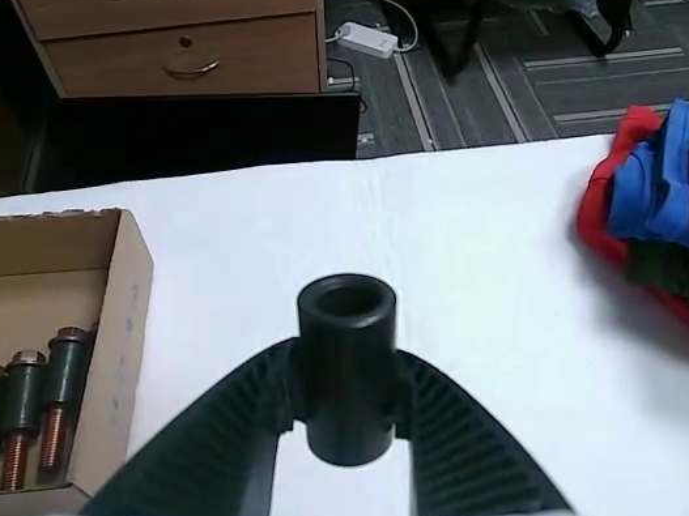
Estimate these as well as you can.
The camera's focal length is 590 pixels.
What's the distance to the surface at (97, 291) from the camera position?

36.8 centimetres

How much is the distance from the surface at (629, 444) to the surface at (527, 367)?

6.1 centimetres

What's the range from the camera to the surface at (54, 406)?

30.4 centimetres

Please tell me the depth of the surface at (527, 367) as seen from the camera.

31.3 centimetres

between the surface at (12, 272) and the surface at (577, 21) which is further from camera

the surface at (577, 21)

